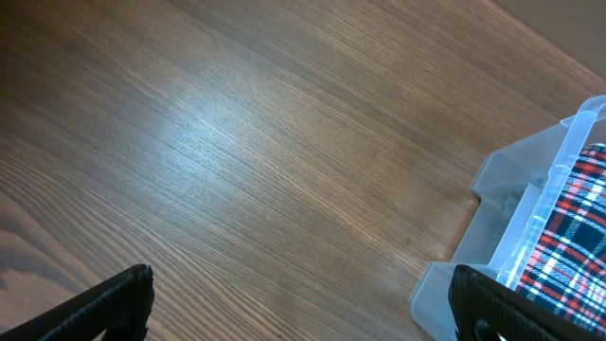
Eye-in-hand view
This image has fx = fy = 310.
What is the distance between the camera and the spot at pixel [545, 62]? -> roughly 42.5 centimeters
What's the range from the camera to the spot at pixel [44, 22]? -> roughly 35.2 centimeters
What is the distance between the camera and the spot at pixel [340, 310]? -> roughly 34.3 centimeters
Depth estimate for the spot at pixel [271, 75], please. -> roughly 37.5 centimeters
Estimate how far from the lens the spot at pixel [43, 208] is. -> roughly 32.3 centimeters
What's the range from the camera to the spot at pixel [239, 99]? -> roughly 36.5 centimeters
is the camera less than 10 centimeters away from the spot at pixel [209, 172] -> no
